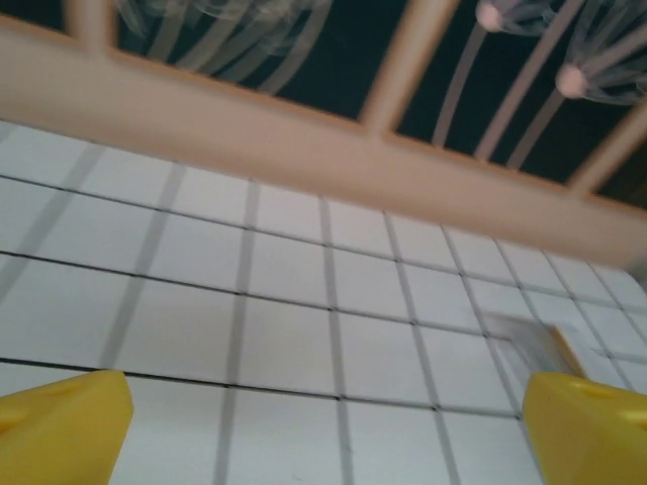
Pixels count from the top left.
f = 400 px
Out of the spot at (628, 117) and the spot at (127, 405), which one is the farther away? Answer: As for the spot at (628, 117) and the spot at (127, 405), the farther away is the spot at (628, 117).
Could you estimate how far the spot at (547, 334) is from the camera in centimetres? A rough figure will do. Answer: The spot at (547, 334) has a depth from the camera of 52 cm.
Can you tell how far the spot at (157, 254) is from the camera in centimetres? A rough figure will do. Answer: The distance between the lens and the spot at (157, 254) is 41 cm.
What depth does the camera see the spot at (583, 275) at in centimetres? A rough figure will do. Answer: The depth of the spot at (583, 275) is 67 cm.
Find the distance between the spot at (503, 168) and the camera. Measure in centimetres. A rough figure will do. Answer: The z-distance from the camera to the spot at (503, 168) is 59 cm.
